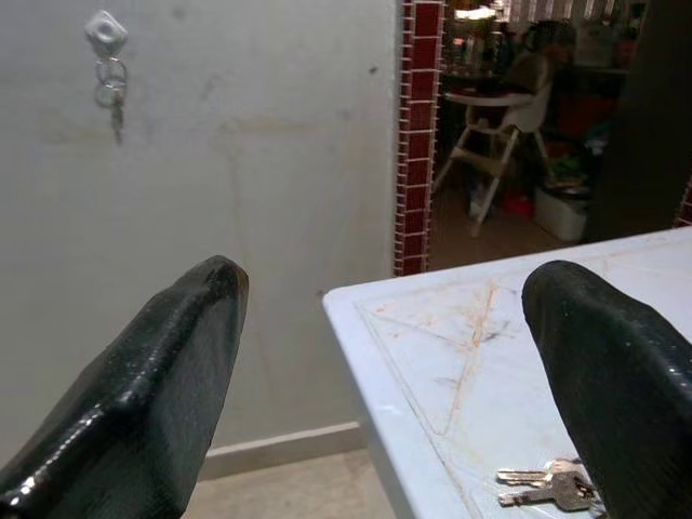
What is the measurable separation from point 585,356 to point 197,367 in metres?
0.068

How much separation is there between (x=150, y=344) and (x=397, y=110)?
30.56 inches

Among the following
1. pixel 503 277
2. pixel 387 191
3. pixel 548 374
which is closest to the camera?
pixel 548 374

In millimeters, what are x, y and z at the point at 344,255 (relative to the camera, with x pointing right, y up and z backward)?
(3, -11, -886)

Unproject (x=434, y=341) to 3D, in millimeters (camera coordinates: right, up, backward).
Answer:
(77, -76, -366)

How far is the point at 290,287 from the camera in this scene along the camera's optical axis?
0.886 metres

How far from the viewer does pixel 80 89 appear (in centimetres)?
66.9

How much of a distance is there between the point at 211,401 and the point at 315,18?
75.1 cm

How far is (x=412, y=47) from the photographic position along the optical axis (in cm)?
73.1

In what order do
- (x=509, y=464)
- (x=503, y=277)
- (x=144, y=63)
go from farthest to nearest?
1. (x=144, y=63)
2. (x=503, y=277)
3. (x=509, y=464)

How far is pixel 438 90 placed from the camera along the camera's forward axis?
30.42 inches

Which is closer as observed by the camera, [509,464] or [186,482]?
[186,482]

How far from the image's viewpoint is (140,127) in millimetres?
710

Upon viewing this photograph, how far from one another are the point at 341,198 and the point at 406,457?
0.620 m

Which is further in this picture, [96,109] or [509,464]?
[96,109]

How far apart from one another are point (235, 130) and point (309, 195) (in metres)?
0.176

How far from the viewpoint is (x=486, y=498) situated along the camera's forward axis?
9.43 inches

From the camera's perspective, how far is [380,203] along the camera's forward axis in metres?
0.859

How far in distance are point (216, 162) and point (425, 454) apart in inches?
24.97

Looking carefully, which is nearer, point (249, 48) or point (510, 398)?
point (510, 398)

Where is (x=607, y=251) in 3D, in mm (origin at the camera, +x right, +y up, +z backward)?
(304, -2, -498)

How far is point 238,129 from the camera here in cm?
75.4

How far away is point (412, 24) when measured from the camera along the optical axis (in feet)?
2.352
